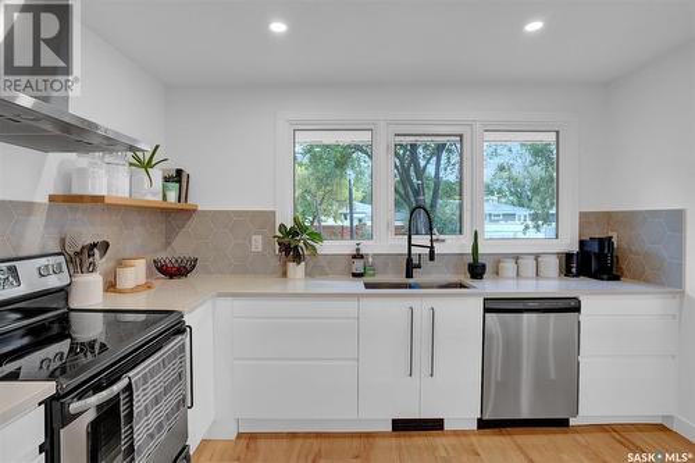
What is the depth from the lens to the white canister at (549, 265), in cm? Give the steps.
Edges: (548, 254), (548, 278)
Actual size across the line of sight ≈ 17.9 cm
Size in the image = 278 - 254 = 24 px
Focal length ≈ 390 px
Distance = focal length · actual size / size in the image = 390 · 17.9 / 24 = 290.9 cm
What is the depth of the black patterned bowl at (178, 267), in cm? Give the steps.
Edges: (152, 262), (198, 262)
Actual size across the line of sight ≈ 32.0 cm
Size in the image = 198 - 152 = 46 px
Distance = focal length · actual size / size in the image = 390 · 32.0 / 46 = 271.3 cm
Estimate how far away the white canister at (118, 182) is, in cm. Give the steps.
Edges: (118, 163), (118, 196)
Actual size across the line of sight ≈ 17.0 cm
Size in the image = 196 - 163 = 33 px
Distance = focal length · actual size / size in the image = 390 · 17.0 / 33 = 200.9 cm
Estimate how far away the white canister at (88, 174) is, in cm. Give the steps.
Edges: (70, 176), (107, 176)
Actual size across the line of sight ≈ 17.4 cm
Size in the image = 107 - 70 = 37 px
Distance = focal length · actual size / size in the image = 390 · 17.4 / 37 = 183.4 cm
